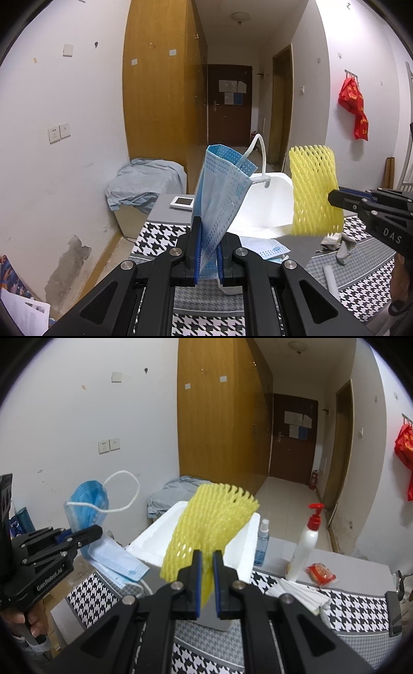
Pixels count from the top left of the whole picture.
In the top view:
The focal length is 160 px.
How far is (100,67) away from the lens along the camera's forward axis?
753 mm

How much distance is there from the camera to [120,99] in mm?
1139

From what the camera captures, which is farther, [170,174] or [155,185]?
[170,174]

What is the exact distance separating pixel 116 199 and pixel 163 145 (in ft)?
2.050

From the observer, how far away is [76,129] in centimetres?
70.0

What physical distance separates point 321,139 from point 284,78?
164.3cm

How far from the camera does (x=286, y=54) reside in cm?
148.6

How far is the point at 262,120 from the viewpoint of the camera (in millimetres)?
3035

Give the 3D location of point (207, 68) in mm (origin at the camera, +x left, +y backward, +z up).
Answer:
(9, -2991, 2562)

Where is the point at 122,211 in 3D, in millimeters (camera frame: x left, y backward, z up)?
(642, -1075, -239)

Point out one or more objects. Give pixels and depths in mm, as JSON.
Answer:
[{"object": "folded blue face mask", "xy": [219, 199], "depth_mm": 86}]

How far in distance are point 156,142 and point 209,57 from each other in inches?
117.83

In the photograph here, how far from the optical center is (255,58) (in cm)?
279.6

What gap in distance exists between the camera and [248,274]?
60 millimetres

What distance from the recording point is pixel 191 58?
4.137ft

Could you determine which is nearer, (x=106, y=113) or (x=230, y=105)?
(x=106, y=113)

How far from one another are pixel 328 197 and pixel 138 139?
1491mm

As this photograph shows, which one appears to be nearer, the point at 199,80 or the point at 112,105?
the point at 112,105
